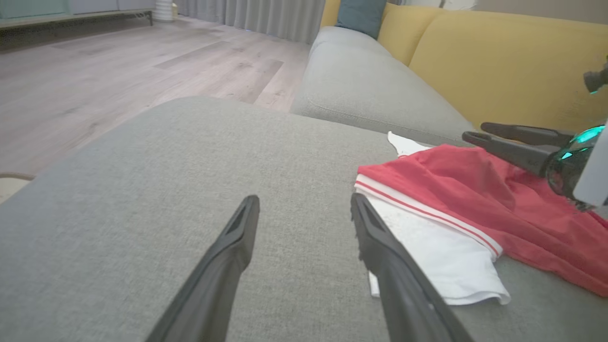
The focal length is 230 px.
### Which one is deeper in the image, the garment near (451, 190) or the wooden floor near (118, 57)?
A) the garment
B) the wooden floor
B

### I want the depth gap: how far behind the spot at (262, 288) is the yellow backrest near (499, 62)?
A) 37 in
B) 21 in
B

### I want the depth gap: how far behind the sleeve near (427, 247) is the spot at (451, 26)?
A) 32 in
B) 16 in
A

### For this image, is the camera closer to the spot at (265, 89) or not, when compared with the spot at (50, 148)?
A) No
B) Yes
A

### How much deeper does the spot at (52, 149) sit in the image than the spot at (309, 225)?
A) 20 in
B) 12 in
A

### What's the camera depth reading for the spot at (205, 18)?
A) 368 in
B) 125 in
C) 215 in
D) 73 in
B

